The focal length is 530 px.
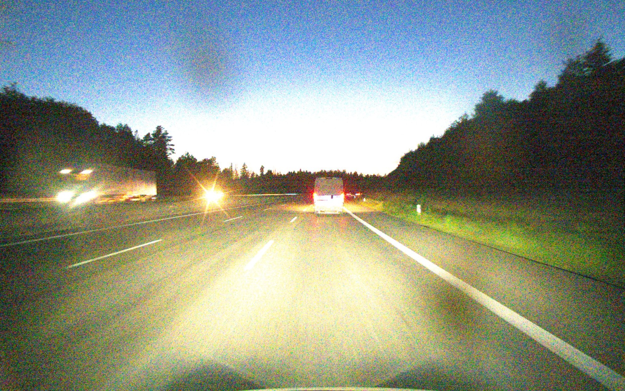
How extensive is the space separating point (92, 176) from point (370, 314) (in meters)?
51.0

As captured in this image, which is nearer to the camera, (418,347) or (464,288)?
(418,347)

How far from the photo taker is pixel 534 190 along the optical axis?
23.3 metres

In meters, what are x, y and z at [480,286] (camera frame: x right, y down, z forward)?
(2.78, 1.52, 8.95)

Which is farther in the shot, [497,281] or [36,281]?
[497,281]

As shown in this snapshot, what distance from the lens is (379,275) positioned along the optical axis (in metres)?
10.0

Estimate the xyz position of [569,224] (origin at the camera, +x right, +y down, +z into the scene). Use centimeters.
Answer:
(798, 96, 1662)

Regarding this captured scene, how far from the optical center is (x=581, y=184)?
2030cm

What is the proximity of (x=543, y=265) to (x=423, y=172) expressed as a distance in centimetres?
6306

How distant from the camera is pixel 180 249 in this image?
551 inches

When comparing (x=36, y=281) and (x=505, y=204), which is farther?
(x=505, y=204)

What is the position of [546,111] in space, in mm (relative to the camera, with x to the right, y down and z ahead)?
(18947, -6413, 43610)

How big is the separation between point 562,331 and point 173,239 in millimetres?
13278

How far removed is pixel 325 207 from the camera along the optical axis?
33604 mm

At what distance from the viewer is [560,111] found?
128 ft

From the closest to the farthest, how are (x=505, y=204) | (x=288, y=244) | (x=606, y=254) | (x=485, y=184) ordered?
(x=606, y=254), (x=288, y=244), (x=505, y=204), (x=485, y=184)

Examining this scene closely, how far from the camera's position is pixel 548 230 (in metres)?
15.5

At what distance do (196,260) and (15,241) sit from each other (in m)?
7.55

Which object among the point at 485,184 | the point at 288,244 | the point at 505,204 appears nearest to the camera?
the point at 288,244

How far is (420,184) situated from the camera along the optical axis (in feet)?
207

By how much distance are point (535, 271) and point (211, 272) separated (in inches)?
259

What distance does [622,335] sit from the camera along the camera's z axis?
594 centimetres

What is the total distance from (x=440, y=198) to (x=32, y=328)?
36296 millimetres
